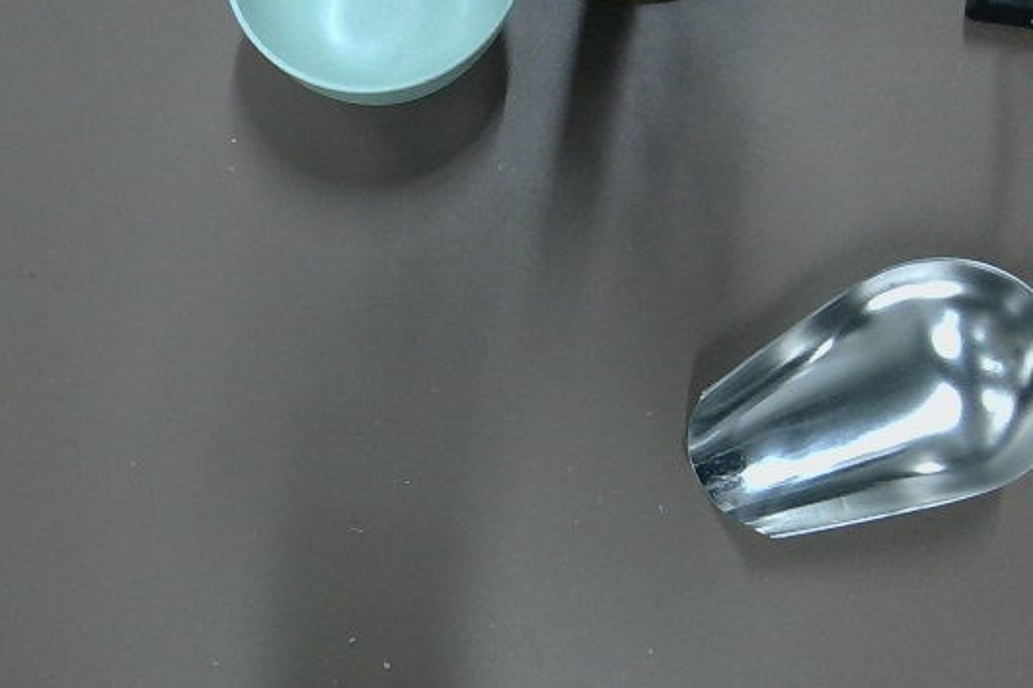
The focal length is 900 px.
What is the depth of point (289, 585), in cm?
41.7
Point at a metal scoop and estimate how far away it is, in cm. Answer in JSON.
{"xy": [887, 406], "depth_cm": 37.4}
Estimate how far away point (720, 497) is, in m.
0.395
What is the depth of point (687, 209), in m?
0.420
